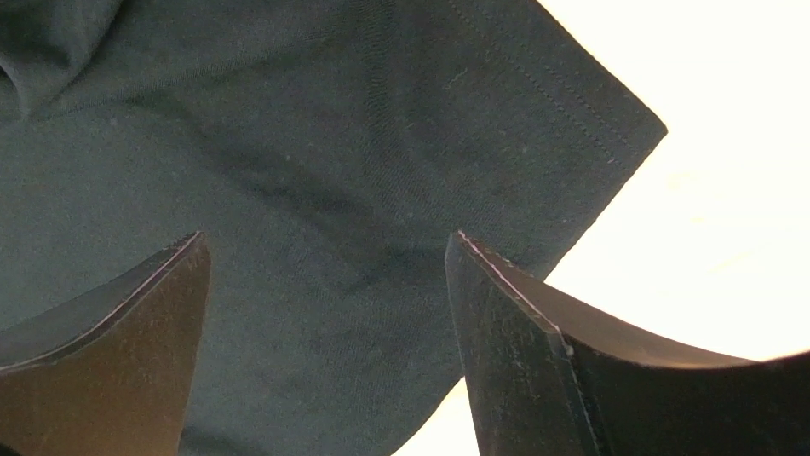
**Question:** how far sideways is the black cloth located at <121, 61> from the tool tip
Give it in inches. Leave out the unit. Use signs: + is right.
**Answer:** -3.6

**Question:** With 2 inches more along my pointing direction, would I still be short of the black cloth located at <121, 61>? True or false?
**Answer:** true

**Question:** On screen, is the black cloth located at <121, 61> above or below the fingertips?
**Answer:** above

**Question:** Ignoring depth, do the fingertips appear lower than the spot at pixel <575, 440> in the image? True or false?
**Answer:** false

